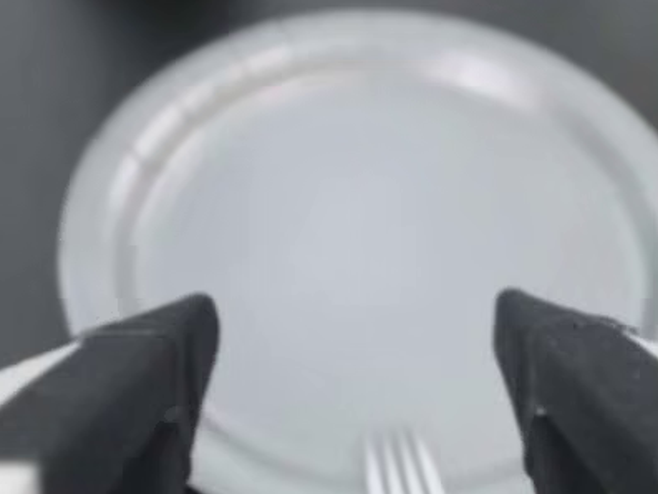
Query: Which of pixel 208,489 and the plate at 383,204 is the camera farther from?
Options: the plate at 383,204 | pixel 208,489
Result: the plate at 383,204
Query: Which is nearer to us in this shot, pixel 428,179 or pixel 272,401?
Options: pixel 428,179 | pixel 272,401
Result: pixel 272,401
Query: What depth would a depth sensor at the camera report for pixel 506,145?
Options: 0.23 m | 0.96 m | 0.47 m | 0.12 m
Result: 0.47 m
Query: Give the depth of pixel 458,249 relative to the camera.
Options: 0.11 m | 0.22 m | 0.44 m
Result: 0.44 m
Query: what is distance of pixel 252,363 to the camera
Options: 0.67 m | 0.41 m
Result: 0.41 m
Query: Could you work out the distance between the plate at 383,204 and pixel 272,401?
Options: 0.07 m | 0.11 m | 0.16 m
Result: 0.11 m
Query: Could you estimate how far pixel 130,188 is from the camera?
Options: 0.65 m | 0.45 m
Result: 0.45 m
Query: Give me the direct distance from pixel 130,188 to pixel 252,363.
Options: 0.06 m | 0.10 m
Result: 0.10 m
